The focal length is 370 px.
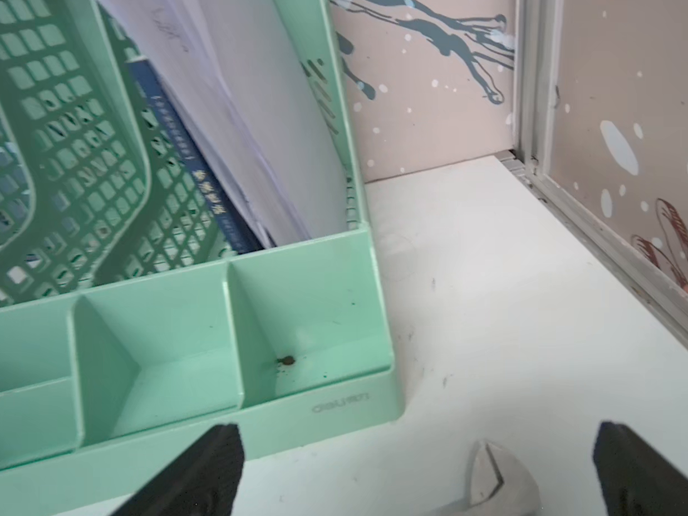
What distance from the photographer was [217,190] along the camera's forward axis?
0.219 metres

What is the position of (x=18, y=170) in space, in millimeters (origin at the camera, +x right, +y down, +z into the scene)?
(-262, -70, 362)

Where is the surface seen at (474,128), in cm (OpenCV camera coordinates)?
(18.1, -16.6, 48.1)

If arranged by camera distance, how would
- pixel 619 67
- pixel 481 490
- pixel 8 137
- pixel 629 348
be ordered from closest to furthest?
pixel 481 490, pixel 629 348, pixel 619 67, pixel 8 137

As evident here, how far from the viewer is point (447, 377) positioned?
0.235 meters

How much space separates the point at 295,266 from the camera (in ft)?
0.771

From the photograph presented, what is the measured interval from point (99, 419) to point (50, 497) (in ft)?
0.120

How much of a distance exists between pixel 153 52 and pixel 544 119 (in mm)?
435

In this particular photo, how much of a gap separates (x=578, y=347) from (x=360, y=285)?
0.492 feet

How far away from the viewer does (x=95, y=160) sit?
0.402 meters

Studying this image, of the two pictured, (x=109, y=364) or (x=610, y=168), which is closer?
(x=109, y=364)

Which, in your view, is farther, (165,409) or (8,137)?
(8,137)

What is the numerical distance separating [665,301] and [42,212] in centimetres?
53.8

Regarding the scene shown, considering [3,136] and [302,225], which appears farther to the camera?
[3,136]

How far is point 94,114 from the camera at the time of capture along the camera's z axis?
1.336ft

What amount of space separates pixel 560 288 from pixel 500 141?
0.292 m

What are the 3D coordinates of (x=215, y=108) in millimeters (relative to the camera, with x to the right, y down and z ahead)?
(-63, -72, 202)

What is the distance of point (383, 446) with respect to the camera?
0.214 meters

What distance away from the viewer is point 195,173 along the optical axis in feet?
0.708

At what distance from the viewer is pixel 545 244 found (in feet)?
1.029

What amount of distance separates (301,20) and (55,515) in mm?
378

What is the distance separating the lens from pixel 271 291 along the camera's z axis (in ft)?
0.802

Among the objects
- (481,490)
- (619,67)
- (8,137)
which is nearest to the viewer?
(481,490)
